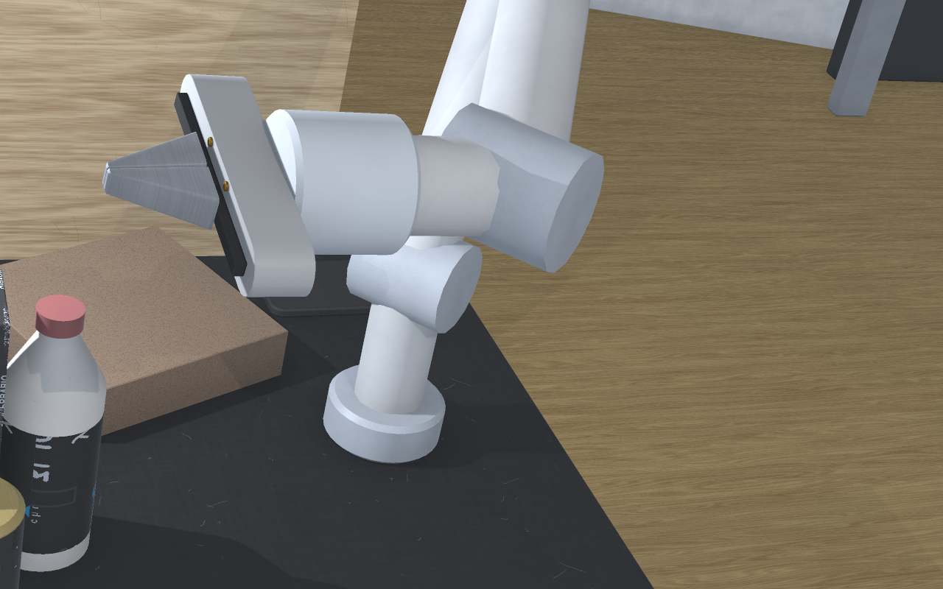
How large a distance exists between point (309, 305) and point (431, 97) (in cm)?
192.0

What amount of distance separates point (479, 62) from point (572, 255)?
1726 mm

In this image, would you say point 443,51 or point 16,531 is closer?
point 16,531

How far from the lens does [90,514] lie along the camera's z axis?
1162 millimetres

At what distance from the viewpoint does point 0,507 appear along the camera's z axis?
101.1 centimetres

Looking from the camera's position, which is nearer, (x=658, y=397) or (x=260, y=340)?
(x=260, y=340)

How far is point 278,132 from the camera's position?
2.881ft

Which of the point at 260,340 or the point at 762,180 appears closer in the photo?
the point at 260,340

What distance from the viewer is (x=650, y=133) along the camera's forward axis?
134.63 inches

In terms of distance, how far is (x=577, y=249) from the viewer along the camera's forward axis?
2955 millimetres

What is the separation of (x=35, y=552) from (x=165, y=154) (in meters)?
0.390

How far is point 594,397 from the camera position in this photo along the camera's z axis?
2577 millimetres

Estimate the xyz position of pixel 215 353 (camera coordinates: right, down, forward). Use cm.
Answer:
(-19.4, 4.4, 132.9)

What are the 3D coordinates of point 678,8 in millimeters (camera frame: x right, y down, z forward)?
(467, -645, 3947)

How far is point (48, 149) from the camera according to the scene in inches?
70.41

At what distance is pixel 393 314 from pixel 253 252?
1.510 ft

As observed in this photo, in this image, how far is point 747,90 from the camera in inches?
145.91
